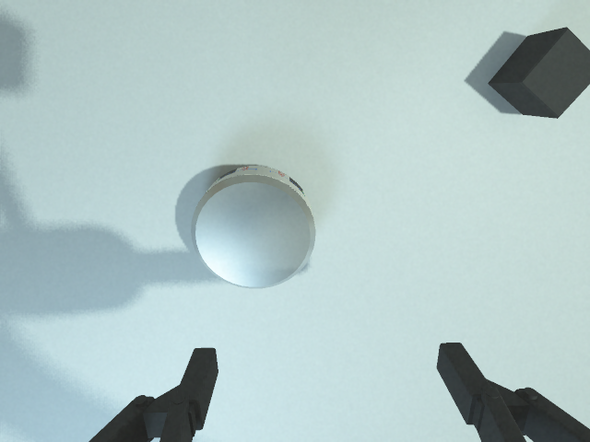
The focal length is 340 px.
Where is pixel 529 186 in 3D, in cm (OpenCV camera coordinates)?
(17.7, -2.6, 25.9)

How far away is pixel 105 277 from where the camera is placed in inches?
10.99

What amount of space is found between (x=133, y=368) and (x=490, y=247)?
0.328 metres

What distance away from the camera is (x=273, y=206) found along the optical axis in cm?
22.4

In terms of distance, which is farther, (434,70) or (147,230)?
(147,230)

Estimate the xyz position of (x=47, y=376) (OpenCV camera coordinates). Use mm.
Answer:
(-227, 142, 314)

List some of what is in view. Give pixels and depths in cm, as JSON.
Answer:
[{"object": "can", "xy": [253, 227], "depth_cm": 22.9}, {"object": "cube", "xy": [545, 74], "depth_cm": 19.8}]

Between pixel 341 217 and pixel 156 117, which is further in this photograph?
pixel 341 217

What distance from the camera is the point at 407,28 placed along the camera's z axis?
21.9 centimetres

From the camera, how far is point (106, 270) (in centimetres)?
27.7

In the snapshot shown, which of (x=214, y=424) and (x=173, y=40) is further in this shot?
(x=214, y=424)

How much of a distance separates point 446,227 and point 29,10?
319 millimetres

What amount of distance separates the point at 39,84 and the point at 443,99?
27.1 centimetres

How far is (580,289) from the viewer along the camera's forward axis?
29.3 cm

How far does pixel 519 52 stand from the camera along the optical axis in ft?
0.716

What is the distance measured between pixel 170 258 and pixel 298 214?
11.8 cm

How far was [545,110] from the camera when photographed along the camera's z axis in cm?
21.0

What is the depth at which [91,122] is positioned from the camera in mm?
236
